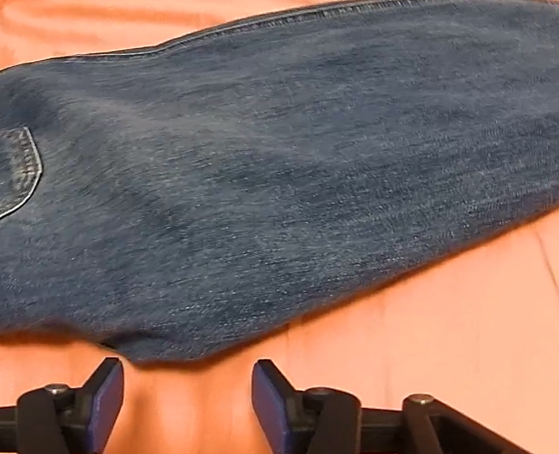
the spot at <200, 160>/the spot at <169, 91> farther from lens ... the spot at <169, 91>
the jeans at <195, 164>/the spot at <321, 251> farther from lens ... the jeans at <195, 164>
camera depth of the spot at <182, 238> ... 201mm
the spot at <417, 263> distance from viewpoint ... 201mm
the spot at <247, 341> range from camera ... 197mm
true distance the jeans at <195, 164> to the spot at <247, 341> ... 92mm
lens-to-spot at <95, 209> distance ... 218mm
